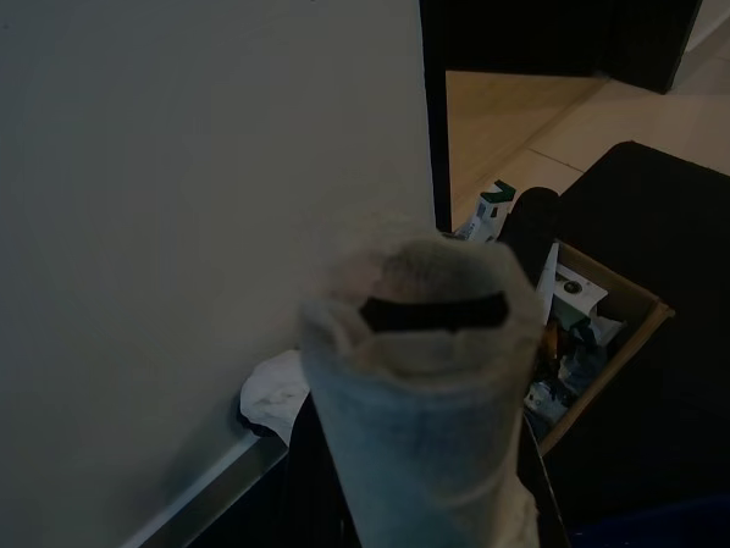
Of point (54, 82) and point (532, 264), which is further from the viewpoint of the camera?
point (532, 264)

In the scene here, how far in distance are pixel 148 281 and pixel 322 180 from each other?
0.631ft

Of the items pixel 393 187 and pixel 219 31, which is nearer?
pixel 219 31

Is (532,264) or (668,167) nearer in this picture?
(532,264)

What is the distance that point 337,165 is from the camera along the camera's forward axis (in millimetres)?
510

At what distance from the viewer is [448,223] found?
75.6 cm

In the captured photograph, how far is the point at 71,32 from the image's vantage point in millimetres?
287

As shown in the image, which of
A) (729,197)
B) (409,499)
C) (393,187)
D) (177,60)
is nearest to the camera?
(409,499)

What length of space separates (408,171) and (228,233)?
0.249 metres

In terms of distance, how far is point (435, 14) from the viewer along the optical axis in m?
0.487

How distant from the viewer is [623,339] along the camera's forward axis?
640 mm

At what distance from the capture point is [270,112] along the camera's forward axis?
0.416 meters

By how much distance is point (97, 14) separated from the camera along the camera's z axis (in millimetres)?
291

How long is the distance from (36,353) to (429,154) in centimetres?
45.9

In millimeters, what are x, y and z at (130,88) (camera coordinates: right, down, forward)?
(-155, -123, 328)

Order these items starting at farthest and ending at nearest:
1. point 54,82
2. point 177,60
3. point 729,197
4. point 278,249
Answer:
point 729,197, point 278,249, point 177,60, point 54,82

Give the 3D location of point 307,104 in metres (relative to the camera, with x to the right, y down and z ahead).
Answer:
(-0.052, -0.150, 0.439)

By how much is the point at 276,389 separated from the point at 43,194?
11.54 inches

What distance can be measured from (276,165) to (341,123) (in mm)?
80

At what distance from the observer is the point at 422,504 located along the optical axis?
0.072 m

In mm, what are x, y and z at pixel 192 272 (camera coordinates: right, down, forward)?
(-156, -2, 450)

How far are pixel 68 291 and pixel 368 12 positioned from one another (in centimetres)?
33.5

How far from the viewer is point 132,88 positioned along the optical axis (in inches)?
12.93
